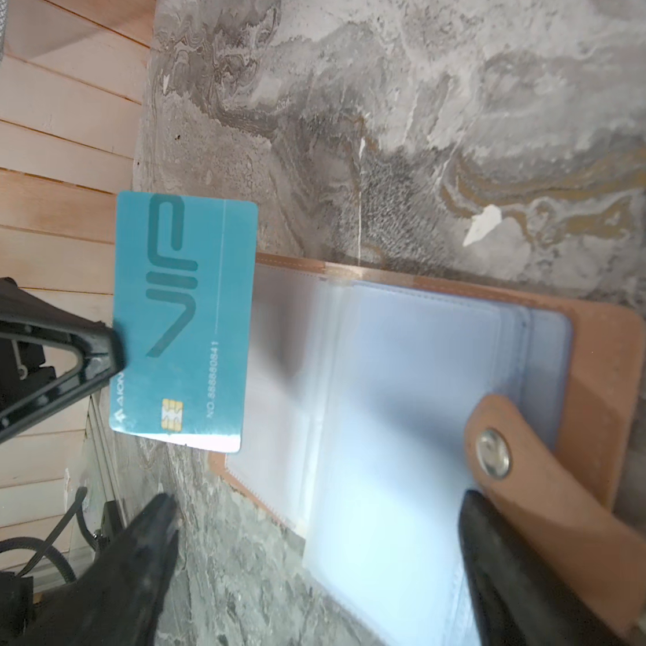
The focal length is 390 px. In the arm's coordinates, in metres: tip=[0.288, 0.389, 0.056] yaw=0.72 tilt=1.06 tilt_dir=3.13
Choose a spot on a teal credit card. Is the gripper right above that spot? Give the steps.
Teal credit card: at (186, 242)
Where the gripper would land: (396, 493)
Offset right in the picture: about -0.044 m
Offset up in the picture: about 0.070 m
Picture right, in the arm's axes = (cos(yaw), sin(yaw)) = (cos(0.72), sin(0.72)) = (0.752, 0.659)
Picture up, in the arm's axes = (-sin(yaw), cos(yaw)) = (-0.659, 0.752)
Move = offset right * picture right + offset up * picture up = -0.044 * (0.752, 0.659) + 0.070 * (-0.659, 0.752) = (-0.079, 0.024) m
Goal = tip + move = (0.288, 0.389) + (-0.079, 0.024) = (0.209, 0.413) m
Length of the move = sqrt((-0.079)^2 + 0.024^2) = 0.083 m
Lined up (within 0.02 m)? 0.083 >= 0.02, so no
